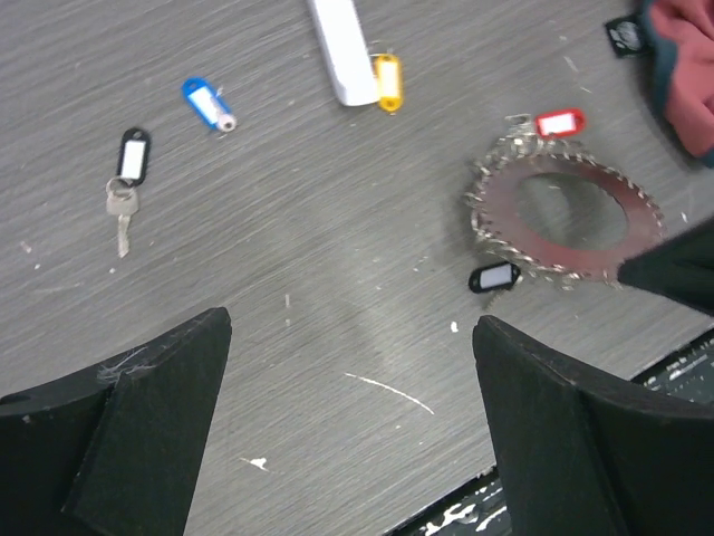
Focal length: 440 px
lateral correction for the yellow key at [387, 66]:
right
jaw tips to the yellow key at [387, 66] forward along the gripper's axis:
0.280m
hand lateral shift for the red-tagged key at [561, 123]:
right by 0.180m
